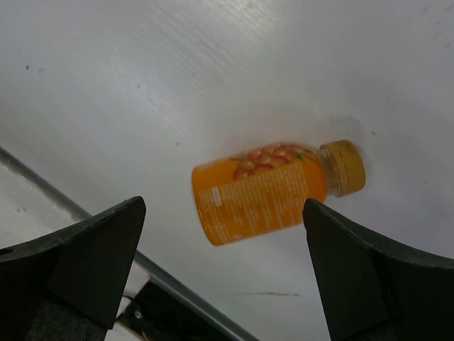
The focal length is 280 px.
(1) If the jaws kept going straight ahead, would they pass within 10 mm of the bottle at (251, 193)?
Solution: No
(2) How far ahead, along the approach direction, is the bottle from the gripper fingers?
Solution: 21 mm
